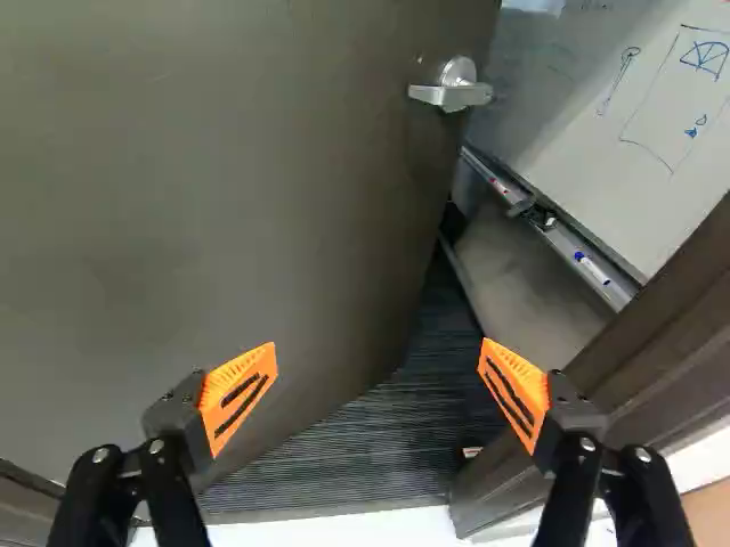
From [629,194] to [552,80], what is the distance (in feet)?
1.608

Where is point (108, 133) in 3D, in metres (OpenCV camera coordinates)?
(-0.294, -0.168, 0.292)

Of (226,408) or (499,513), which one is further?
(499,513)

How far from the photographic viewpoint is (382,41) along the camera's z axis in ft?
1.261

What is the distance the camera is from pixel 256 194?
0.419 meters

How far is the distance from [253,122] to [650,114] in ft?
2.680

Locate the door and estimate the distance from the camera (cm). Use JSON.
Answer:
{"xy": [229, 205], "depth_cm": 40.7}

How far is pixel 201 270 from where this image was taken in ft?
1.458

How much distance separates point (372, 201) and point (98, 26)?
409mm

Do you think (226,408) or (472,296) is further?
(472,296)

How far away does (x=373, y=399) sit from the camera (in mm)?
1085

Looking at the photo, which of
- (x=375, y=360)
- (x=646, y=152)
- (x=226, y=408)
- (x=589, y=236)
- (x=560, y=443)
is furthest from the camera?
(x=375, y=360)

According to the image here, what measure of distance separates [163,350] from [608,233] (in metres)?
1.043

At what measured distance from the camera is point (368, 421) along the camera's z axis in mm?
1024

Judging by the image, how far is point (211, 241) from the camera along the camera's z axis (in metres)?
0.424

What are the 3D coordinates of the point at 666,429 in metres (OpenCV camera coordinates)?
(0.323, 0.159, 0.289)

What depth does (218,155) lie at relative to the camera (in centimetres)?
36.1

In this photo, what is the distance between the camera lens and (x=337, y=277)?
0.628m
